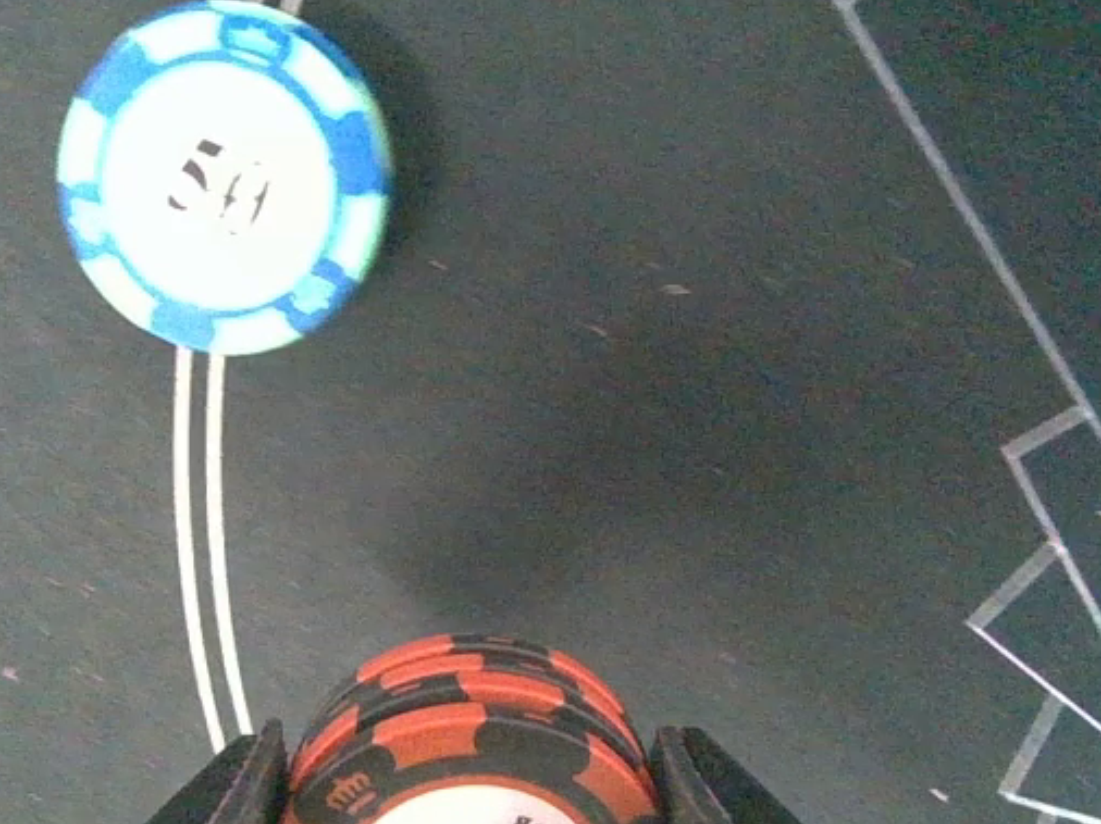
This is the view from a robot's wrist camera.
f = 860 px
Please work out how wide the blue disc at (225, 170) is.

4.0 cm

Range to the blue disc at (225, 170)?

10.2 cm

